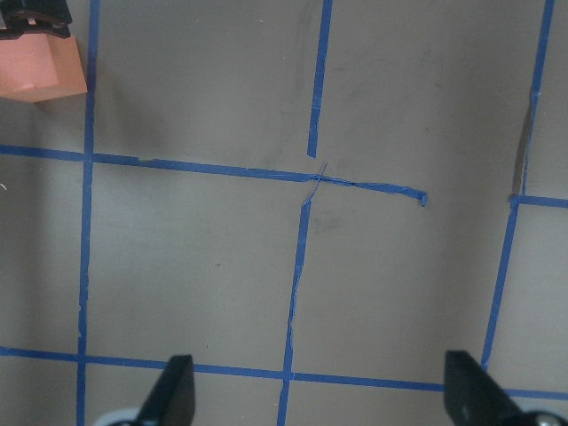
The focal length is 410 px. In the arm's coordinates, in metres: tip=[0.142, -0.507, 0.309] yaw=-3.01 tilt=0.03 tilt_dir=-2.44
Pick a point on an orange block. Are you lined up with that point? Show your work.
Orange block: at (40, 64)
Going straight down, the gripper lands at: (291, 240)
Error right in the picture ≈ -0.231 m
Error up in the picture ≈ 0.183 m
Picture right, in the arm's axes = (cos(yaw), sin(yaw)) = (cos(-3.01), sin(-3.01)) = (-0.991, -0.131)
Picture up, in the arm's axes = (-sin(yaw), cos(yaw)) = (0.131, -0.991)
Move = error right × picture right + error up × picture up = -0.231 × (-0.991, -0.131) + 0.183 × (0.131, -0.991) = (0.253, -0.151) m
New position = tip + move = (0.142, -0.507) + (0.253, -0.151) = (0.395, -0.658) m
Length of the move = √(0.253² + (-0.151)²) = 0.295 m
Lined up (within 0.02 m)? 0.295 ≥ 0.02, so no
